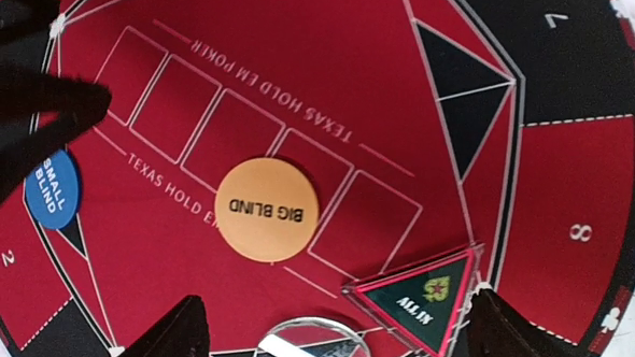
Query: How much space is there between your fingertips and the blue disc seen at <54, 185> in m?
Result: Looks like 0.182 m.
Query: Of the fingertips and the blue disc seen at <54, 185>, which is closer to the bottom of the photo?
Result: The fingertips are closer to the bottom edge than the blue disc seen at <54, 185>.
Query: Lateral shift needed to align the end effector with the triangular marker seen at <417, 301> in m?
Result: 0.037 m right, approximately.
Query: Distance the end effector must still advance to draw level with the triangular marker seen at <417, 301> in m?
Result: 0.046 m forward.
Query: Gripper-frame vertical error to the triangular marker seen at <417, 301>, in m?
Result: Move 0.054 m down.
